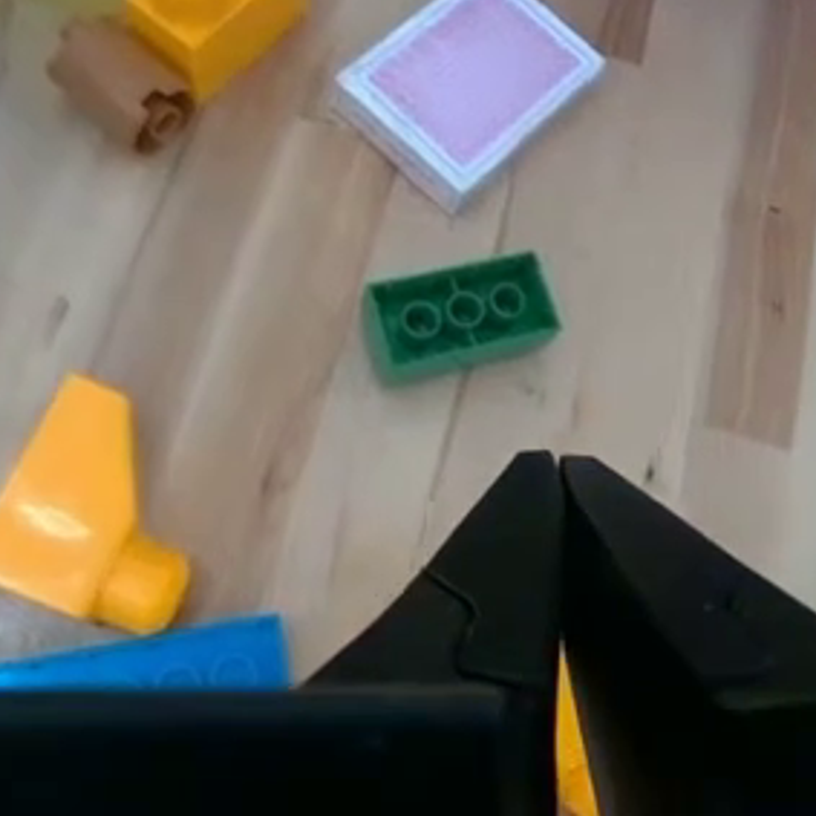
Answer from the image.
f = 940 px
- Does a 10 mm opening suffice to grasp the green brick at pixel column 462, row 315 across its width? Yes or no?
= no
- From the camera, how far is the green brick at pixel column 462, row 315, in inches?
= 13.1
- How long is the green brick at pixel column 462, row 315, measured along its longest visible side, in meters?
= 0.068
